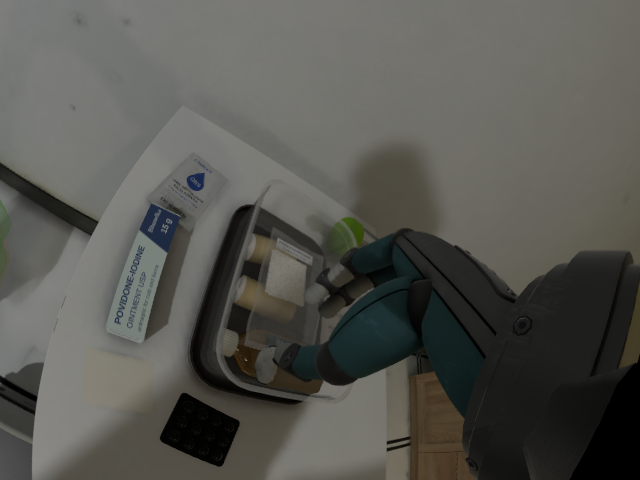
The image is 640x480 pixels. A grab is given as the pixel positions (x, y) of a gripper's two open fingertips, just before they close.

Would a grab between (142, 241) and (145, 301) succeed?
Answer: No

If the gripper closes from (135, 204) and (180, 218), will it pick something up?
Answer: No

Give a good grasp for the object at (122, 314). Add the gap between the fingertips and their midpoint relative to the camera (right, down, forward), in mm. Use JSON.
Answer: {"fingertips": [[115, 260], [168, 282]], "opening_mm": 53, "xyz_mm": [-154, 28, 197]}

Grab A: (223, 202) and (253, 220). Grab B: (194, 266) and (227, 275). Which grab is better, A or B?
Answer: B

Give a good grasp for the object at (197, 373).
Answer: [[192, 281], [220, 287]]

